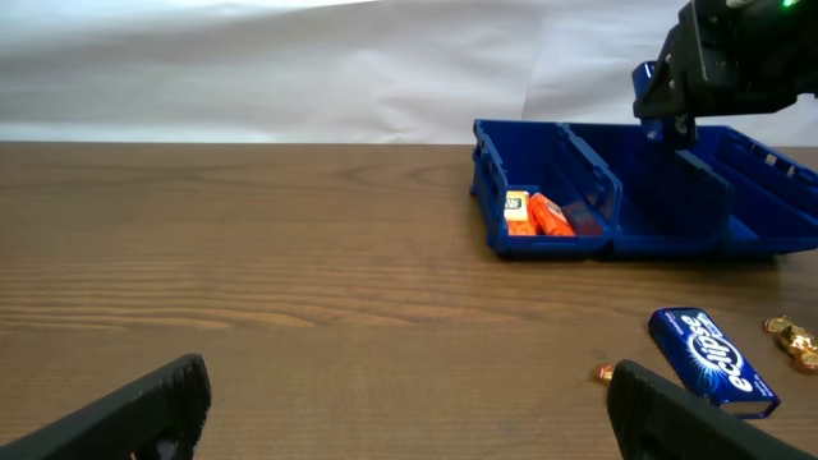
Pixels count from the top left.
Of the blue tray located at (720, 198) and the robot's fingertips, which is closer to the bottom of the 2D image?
The robot's fingertips are nearer the bottom of the 2D image than the blue tray located at (720, 198).

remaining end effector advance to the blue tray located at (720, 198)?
Estimated 27.9 centimetres.

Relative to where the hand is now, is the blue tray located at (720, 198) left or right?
I'd say right.

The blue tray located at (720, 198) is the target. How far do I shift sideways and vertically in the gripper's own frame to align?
Move the gripper 26.1 centimetres right and 6.0 centimetres down.

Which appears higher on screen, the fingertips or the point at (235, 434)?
The fingertips are higher in the picture.

